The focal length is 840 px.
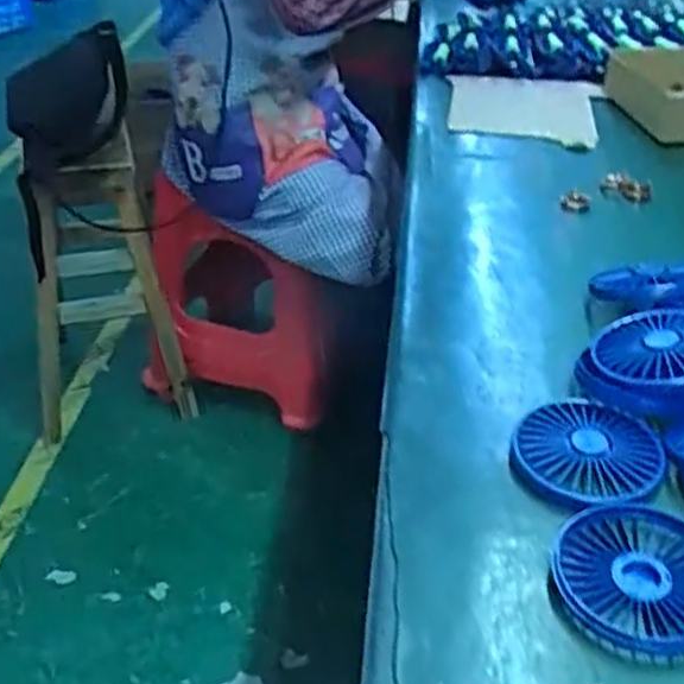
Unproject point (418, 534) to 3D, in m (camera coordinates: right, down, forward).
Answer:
(0.042, 0.106, 0.461)

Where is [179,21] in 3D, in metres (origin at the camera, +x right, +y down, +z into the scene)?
(-0.267, -0.529, 1.415)

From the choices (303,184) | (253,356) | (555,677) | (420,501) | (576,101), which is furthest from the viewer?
(253,356)

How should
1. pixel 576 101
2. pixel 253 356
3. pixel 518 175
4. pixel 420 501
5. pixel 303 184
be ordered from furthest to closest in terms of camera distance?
1. pixel 253 356
2. pixel 303 184
3. pixel 576 101
4. pixel 518 175
5. pixel 420 501

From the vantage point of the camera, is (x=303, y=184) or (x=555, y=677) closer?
(x=555, y=677)

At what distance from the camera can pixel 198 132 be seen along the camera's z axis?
136.4 cm

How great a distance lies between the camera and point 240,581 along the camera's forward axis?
128.7 centimetres

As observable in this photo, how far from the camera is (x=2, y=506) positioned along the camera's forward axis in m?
1.370

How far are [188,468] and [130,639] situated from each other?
1.141 ft

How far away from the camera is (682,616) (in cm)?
40.1

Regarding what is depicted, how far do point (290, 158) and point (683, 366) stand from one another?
92.2cm

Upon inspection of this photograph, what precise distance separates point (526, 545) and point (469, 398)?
0.128m

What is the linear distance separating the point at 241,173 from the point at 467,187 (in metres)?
0.614

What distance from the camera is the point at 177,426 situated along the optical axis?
1.553 m

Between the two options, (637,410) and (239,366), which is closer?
(637,410)

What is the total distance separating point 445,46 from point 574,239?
1.675ft

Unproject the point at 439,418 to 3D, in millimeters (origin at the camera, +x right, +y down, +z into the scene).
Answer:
(64, 50, 546)

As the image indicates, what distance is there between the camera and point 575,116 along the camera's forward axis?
954mm

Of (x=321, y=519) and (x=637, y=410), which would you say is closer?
(x=637, y=410)

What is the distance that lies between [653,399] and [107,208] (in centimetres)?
103.3

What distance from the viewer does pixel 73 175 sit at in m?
1.272

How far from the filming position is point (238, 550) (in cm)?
133.9

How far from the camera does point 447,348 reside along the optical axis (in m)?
0.600
